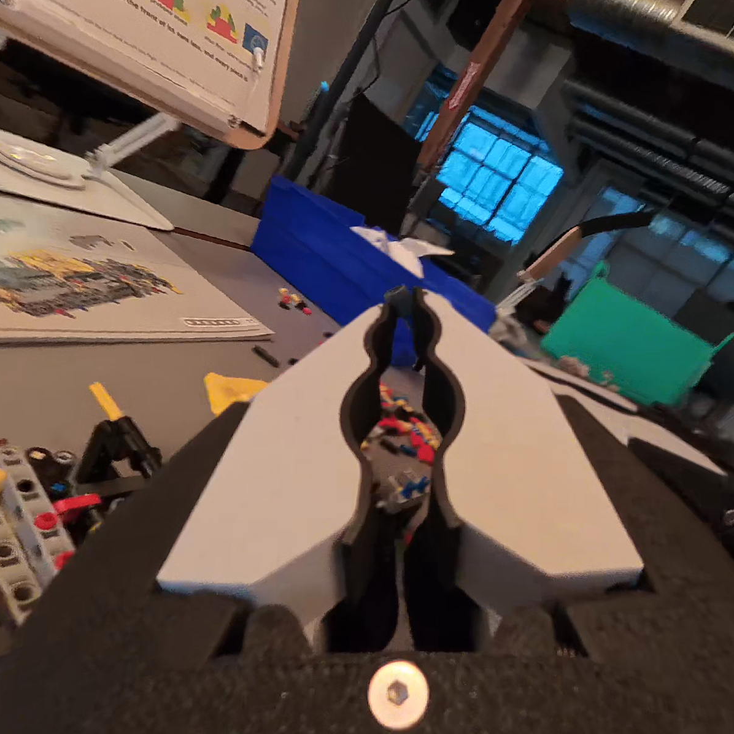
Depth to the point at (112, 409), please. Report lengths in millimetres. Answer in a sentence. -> The point at (112, 409) appears at a camera distance of 199mm.
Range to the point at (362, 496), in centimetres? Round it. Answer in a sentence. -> From where the picture was taken, the point at (362, 496) is about 8cm away.
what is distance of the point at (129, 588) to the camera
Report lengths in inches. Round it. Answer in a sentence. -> The point at (129, 588) appears at a camera distance of 3in.
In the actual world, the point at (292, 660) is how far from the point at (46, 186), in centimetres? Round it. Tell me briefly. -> Straight-line distance, the point at (292, 660) to the point at (46, 186): 54cm.
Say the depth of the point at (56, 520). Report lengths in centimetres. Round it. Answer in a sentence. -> The point at (56, 520) is at a depth of 16cm.
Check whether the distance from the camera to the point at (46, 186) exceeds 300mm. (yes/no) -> yes
